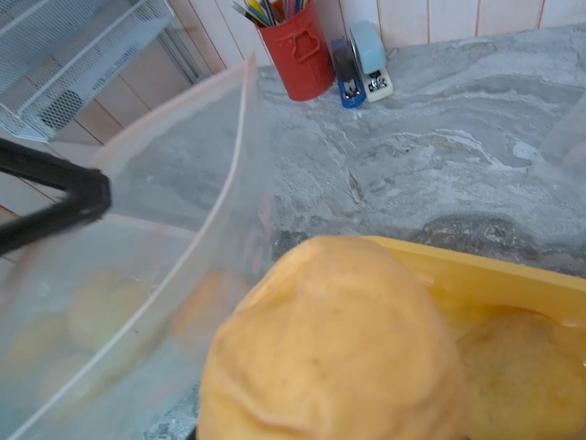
(1) Quick one: is the red pencil cup at pixel (295, 40) under 21 centimetres wide?
(A) No
(B) Yes
Solution: B
(2) If you stretched a string from the red pencil cup at pixel (295, 40) straight to the blue stapler at pixel (368, 47), how long would it be?
(A) 7.6 centimetres
(B) 15.5 centimetres
(C) 22.1 centimetres
(D) 10.8 centimetres
Solution: D
(3) The red pencil cup at pixel (295, 40) or the smooth yellow potato at pixel (525, 373), which one's closer?
(A) the red pencil cup
(B) the smooth yellow potato
Solution: B
(4) Please tell me the depth of the blue stapler at pixel (368, 47) as seen from the camera.
(A) 41.1 centimetres
(B) 225.8 centimetres
(C) 127.9 centimetres
(D) 72.5 centimetres
Solution: A
